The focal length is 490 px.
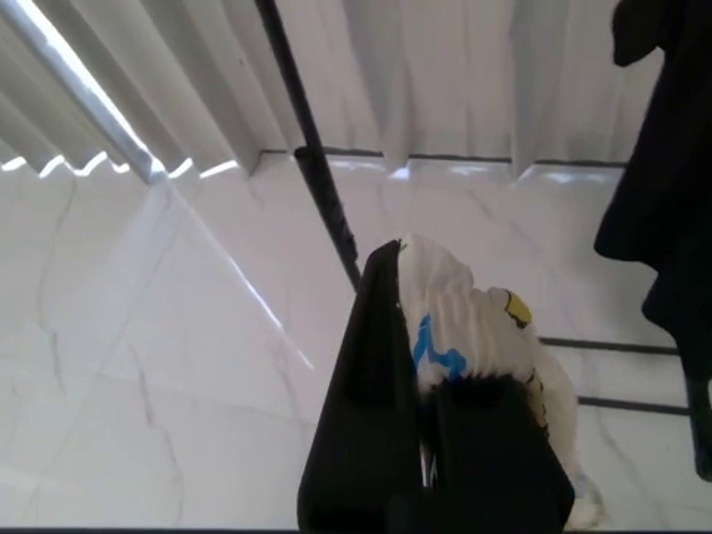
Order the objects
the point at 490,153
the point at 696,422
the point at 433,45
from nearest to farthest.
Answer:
the point at 696,422
the point at 433,45
the point at 490,153

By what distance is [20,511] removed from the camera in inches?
48.59

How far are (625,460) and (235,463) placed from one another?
0.907 meters

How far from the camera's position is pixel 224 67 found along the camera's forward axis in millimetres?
1454

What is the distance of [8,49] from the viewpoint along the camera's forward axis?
147.0 cm

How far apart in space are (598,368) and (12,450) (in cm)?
157.4

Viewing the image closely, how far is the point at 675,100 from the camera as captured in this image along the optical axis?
1.916ft

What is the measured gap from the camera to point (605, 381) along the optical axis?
3.666ft

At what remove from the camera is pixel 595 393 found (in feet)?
3.637

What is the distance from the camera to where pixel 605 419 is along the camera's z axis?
107.5 centimetres

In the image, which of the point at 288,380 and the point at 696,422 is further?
the point at 288,380

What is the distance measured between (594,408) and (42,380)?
153.3cm

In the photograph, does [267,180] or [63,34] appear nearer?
[63,34]

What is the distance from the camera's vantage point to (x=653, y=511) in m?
0.966

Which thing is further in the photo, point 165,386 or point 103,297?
point 103,297

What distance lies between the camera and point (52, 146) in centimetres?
183.1

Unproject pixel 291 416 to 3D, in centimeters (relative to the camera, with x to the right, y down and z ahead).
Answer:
(-16.4, 38.5, 123.3)

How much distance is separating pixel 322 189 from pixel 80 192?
152.5 centimetres

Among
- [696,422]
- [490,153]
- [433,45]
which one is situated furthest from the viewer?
[490,153]

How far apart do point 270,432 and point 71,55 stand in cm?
124.9

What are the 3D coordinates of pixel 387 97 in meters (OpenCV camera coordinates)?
(0.096, -0.497, 1.407)

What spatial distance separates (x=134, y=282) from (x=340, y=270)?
69.1cm

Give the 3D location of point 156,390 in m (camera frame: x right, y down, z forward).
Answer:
(-0.558, 0.349, 1.348)
